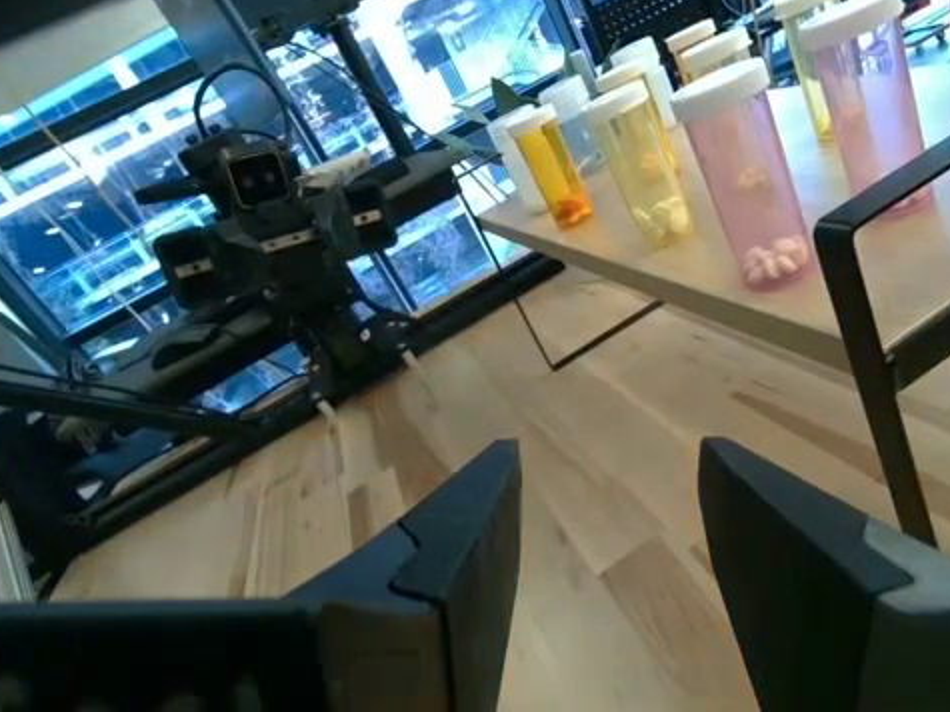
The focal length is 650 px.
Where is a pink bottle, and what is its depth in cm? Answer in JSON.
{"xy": [721, 103], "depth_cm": 19.0}
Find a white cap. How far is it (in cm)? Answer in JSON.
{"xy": [837, 25], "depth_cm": 19.8}
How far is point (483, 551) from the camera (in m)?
0.07
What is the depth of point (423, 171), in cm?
108.8
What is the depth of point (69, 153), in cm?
302.6
